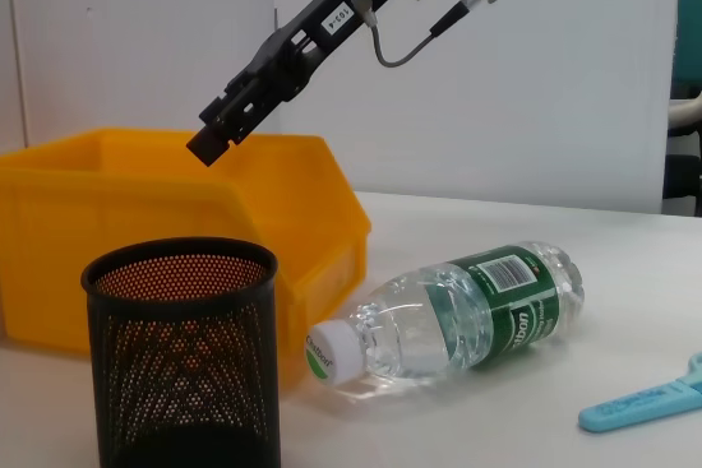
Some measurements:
Query: Can you tell how far the scissors at (678, 397) is from the camera?
a: 0.217 m b: 0.120 m c: 0.392 m
Result: c
Query: Does a 0.04 m opening suffice to grasp the bottle at (444, 318) across its width?
a: Yes b: No
Result: b
Query: distance camera the pen holder at (181, 307)
a: 0.139 m b: 0.293 m c: 0.619 m
Result: b
